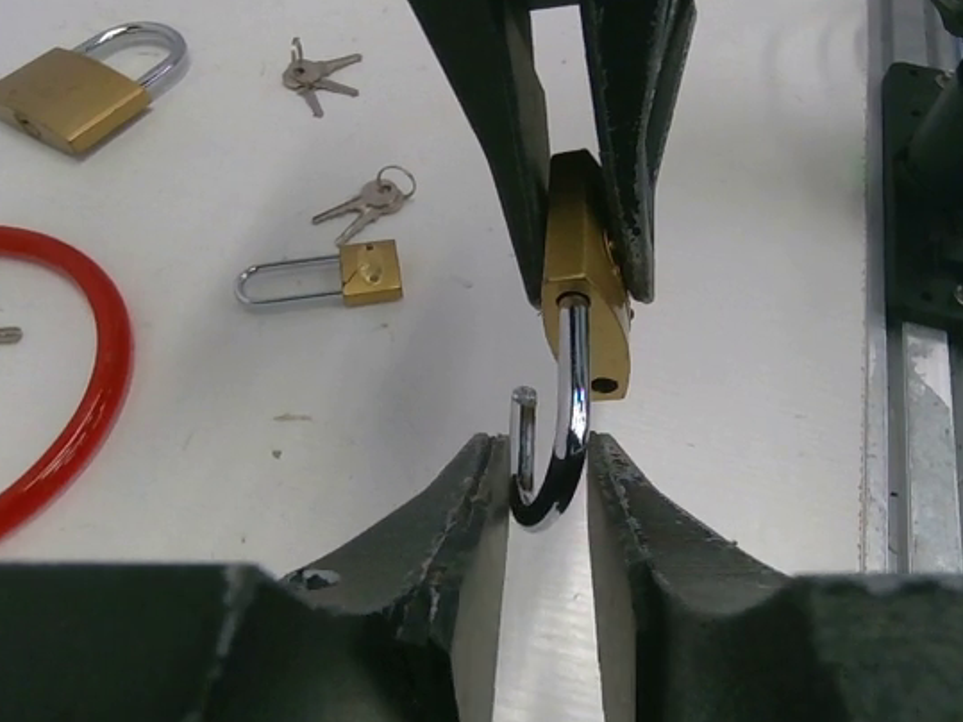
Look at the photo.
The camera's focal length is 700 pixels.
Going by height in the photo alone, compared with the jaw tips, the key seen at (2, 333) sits higher.
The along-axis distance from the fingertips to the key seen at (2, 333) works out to 11.5 centimetres.
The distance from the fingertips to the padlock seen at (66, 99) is 35.5 centimetres.
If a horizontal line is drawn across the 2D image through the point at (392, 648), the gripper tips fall above it.
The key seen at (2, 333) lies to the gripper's left.
